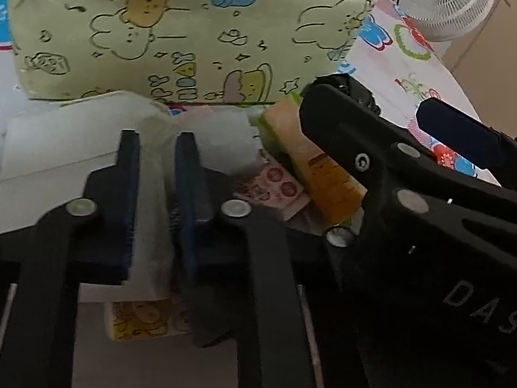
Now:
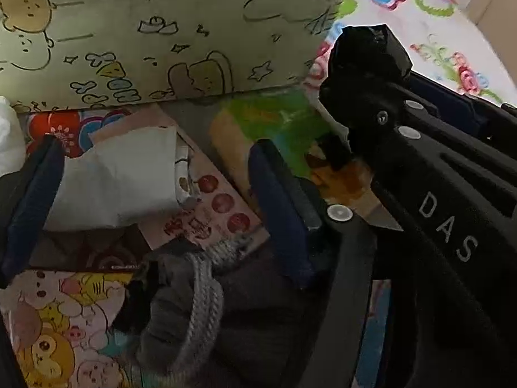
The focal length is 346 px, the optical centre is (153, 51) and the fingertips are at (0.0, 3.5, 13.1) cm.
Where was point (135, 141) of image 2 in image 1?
[223, 122]
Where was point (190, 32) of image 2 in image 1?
[253, 46]
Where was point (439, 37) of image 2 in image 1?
[418, 76]
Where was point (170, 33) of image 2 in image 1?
[239, 44]
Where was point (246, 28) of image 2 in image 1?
[291, 48]
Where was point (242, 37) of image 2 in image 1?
[286, 55]
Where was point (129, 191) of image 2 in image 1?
[220, 158]
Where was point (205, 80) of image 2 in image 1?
[250, 87]
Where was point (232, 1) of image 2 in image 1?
[288, 26]
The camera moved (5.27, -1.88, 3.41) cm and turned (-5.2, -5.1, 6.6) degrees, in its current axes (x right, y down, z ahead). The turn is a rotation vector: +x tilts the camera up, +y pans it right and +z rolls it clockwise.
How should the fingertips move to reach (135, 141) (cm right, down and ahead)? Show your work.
In image 1: (223, 122)
Lens distortion: small
Without the rotation = (223, 122) rotated by (5.2, 5.1, -6.6) degrees = (261, 81)
Shift in x = 261 - 135 = 126 px
Pixels from centre = 261 - 153 = 108 px
Depth = (focal length * move right - pixels from centre * move ahead) / shift = (346 * 5.27 - 108 * 3.41) / 126 = (1823.42 - 368.28) / 126 = 1455.14 / 126 = 11.5 cm
Right of the camera = (x - centre x) * depth / focal length = (135 - 153) * 11.5 / 346 = -0.6 cm
Down from the camera = (y - centre y) * depth / focal length = (141 - 51) * 11.5 / 346 = 3.0 cm
From the fingertips = (right, down, depth) - fingertips = (-0.6, 3.0, 11.5) - (0.0, 3.5, 13.1) = (-0.6, -0.5, -1.6) cm
Would the fingertips close on that exact spot? yes
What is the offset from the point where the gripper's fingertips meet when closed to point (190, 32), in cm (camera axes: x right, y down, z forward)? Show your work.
In image 1: (253, 46)
Lens distortion: small
Without the rotation = (253, 46) rotated by (5.2, 5.1, -6.6) degrees = (285, 0)
Shift in x = 285 - 190 = 95 px
Pixels from centre = 285 - 153 = 132 px
Depth = (focal length * move right - pixels from centre * move ahead) / shift = (346 * 5.27 - 132 * 3.41) / 95 = (1823.42 - 450.12) / 95 = 1373.3 / 95 = 14.5 cm
Right of the camera = (x - centre x) * depth / focal length = (190 - 153) * 14.5 / 346 = 1.6 cm
Down from the camera = (y - centre y) * depth / focal length = (32 - 51) * 14.5 / 346 = -0.8 cm
From the fingertips = (right, down, depth) - fingertips = (1.6, -0.8, 14.5) - (0.0, 3.5, 13.1) = (1.6, -4.3, 1.4) cm
Would the fingertips close on that exact spot? no
